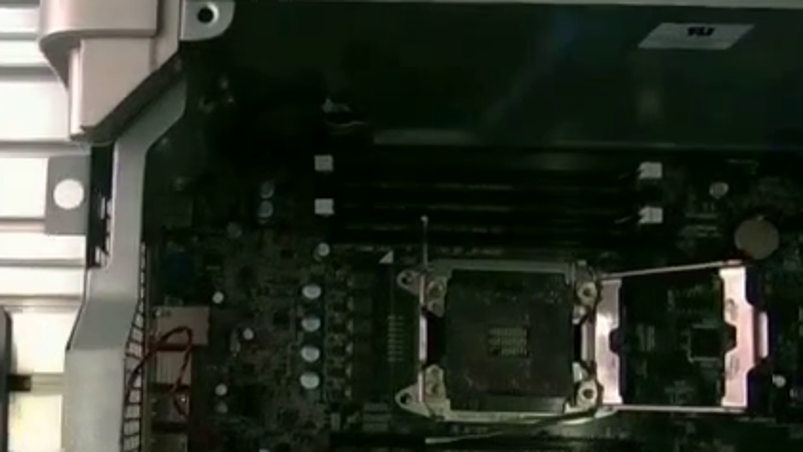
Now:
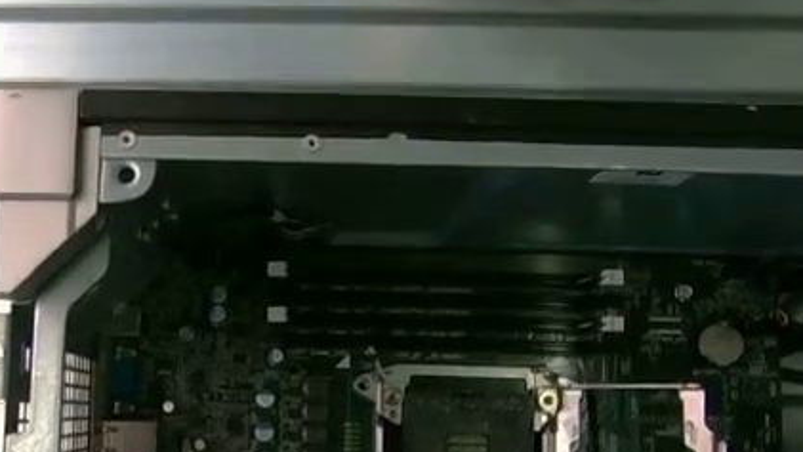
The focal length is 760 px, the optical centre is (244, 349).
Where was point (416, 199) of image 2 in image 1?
[471, 66]
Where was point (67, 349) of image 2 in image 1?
[146, 190]
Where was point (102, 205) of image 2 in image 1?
[182, 42]
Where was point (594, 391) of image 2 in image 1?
[633, 280]
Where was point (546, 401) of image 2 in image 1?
[585, 293]
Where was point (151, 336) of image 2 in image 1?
[200, 232]
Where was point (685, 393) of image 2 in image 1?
[726, 271]
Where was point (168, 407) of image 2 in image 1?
[218, 298]
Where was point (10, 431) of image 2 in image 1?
[91, 267]
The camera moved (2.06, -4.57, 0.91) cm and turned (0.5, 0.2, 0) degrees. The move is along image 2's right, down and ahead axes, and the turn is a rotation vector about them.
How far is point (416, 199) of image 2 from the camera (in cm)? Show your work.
Same point in image 1: (471, 66)
Lens distortion: small
Without the rotation = (471, 66) rotated by (-0.5, -0.2, 0) degrees = (467, 74)
Disparity in y = 74 - 199 = -125 px
Pixels from centre = 74 - 349 = -275 px
Depth = (focal length × move down - pixels from centre × move ahead) / disparity = (760 × (-4.57) - (-275) × 0.91) / (-125) = (-3473.2 - (-250.25)) / (-125) = -3222.95 / (-125) = 25.8 cm
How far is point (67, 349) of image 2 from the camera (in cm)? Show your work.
Same point in image 1: (146, 190)
Lens distortion: small
Without the rotation = (146, 190) rotated by (-0.5, -0.2, 0) degrees = (143, 197)
Disparity in y = 197 - 349 = -152 px
Pixels from centre = 197 - 349 = -152 px
Depth = (focal length × move down - pixels from centre × move ahead) / disparity = (760 × (-4.57) - (-152) × 0.91) / (-152) = (-3473.2 - (-138.32)) / (-152) = -3334.88 / (-152) = 21.9 cm
